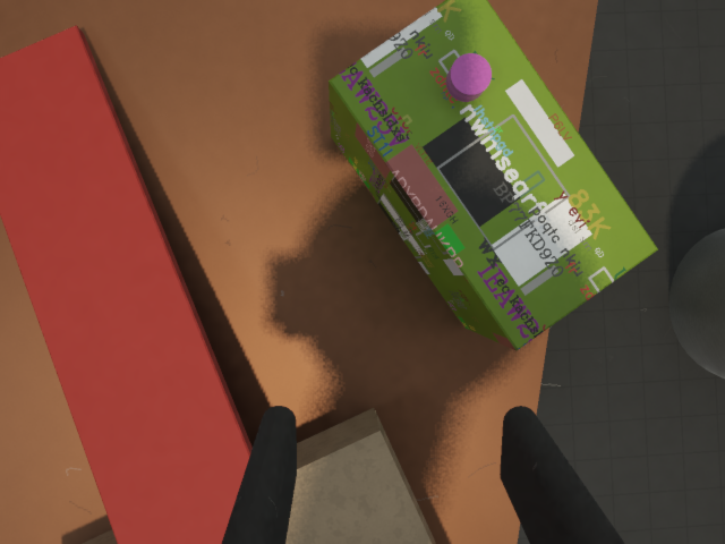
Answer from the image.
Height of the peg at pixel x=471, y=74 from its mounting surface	0.006 metres
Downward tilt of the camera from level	88°
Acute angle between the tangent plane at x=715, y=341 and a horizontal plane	83°
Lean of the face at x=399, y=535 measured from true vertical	90°
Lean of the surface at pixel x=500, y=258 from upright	90°
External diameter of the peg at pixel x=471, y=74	0.010 metres
